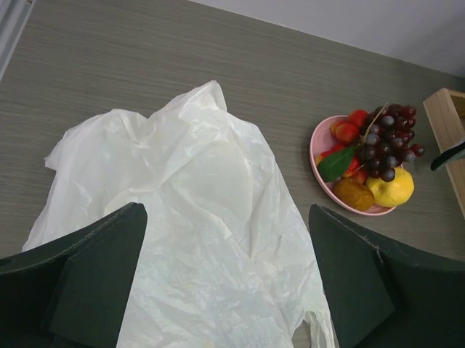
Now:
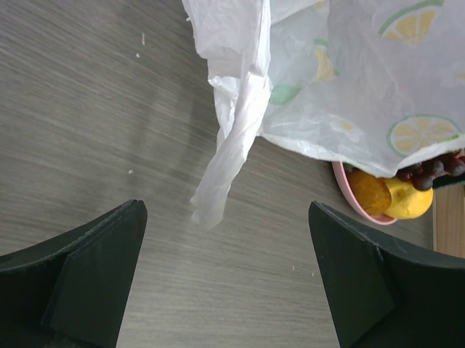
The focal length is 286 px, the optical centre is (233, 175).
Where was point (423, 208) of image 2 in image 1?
[406, 193]
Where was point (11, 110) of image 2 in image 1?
hidden
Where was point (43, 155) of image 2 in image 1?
hidden
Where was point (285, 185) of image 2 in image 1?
hidden
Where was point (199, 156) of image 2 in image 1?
hidden
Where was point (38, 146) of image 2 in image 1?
hidden
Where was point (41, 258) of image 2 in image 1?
on the gripper
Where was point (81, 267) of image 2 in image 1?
on the gripper
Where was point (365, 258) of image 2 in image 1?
on the gripper
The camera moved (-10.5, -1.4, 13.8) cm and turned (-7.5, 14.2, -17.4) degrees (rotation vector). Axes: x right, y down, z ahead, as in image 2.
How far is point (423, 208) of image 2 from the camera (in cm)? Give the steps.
In image 1: (406, 193)
Lens distortion: small
Without the rotation = (406, 193) rotated by (7.5, -14.2, 17.4) degrees = (314, 191)
Shift in x = 314 - 423 = -109 px
Pixels from centre = 314 - 233 = 81 px
Depth = (focal length * move right - pixels from centre * move ahead) / shift = (286 * (-10.5) - 81 * 13.8) / (-109) = (-3003 - 1117.8) / (-109) = -4120.8 / (-109) = 37.8 cm
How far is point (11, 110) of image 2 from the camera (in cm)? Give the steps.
In image 1: hidden, so can't triangulate
Depth: about 18.5 cm
